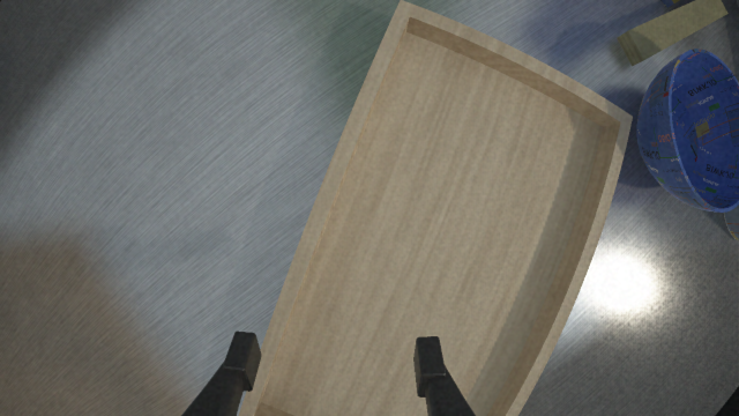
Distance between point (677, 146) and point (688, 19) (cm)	10.3 cm
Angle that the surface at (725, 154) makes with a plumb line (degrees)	19°
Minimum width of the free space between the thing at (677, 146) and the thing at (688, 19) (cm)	1.4 cm
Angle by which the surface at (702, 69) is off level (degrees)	78°
